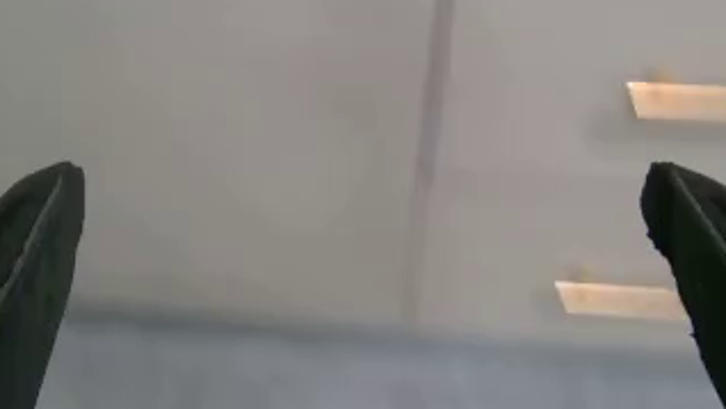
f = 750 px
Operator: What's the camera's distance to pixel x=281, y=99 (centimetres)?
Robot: 59.0
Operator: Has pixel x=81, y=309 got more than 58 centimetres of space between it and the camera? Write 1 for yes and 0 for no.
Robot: 1
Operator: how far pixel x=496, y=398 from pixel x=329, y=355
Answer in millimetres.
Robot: 171
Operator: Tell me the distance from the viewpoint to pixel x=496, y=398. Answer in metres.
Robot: 0.740
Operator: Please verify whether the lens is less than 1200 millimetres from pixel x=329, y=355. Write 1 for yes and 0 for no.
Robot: 1
